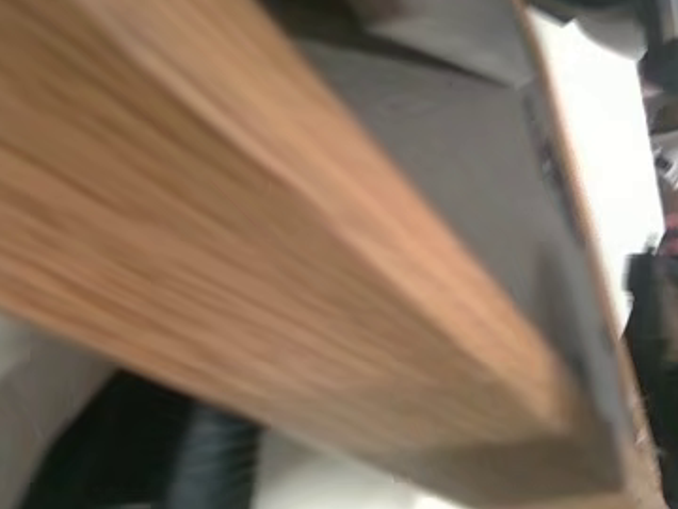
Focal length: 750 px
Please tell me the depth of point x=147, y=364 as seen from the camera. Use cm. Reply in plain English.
Roughly 5.9 cm from the viewpoint.
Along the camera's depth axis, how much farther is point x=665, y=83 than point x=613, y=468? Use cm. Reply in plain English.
Depth difference is 5.3 cm.
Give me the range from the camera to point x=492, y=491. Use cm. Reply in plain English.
Point x=492, y=491 sits about 7.6 cm away.
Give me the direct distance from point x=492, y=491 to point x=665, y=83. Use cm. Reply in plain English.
Around 8.7 cm, point to point.
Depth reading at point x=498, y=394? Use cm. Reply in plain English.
6.1 cm, roughly.
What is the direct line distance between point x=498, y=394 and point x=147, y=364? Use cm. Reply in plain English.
2.8 cm
